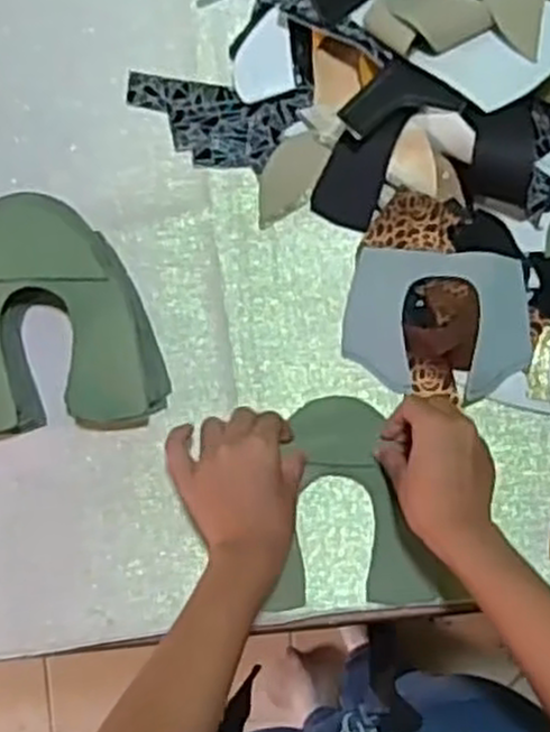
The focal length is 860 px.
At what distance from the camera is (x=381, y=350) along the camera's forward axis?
67.8cm

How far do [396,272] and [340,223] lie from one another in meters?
0.061

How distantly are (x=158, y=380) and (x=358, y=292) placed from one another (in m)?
0.171

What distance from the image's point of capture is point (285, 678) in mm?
1308

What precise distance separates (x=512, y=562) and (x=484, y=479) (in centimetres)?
7.7

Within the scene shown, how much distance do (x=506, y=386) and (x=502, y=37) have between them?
245mm

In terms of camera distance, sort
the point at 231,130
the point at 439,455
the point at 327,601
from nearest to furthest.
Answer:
the point at 439,455 < the point at 327,601 < the point at 231,130

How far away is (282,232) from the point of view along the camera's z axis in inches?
27.97

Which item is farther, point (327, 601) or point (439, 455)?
point (327, 601)

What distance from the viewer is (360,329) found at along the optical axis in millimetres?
686

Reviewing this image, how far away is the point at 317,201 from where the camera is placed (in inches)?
27.89

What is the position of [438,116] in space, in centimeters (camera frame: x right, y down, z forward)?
(12.0, -17.8, 66.8)

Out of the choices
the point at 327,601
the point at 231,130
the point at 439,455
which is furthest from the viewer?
the point at 231,130

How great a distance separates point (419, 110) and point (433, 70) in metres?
0.028

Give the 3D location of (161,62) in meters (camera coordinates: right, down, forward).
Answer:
(-0.089, -0.236, 0.744)

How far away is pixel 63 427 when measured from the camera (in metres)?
0.691

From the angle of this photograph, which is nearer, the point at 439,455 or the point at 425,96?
the point at 439,455

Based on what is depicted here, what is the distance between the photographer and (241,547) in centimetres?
54.1

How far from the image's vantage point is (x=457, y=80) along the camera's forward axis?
0.660m

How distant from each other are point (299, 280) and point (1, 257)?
223mm

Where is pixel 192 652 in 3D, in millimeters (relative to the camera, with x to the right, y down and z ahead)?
(-47, 162, 468)

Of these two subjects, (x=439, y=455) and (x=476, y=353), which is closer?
(x=439, y=455)

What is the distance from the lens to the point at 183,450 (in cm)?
61.4
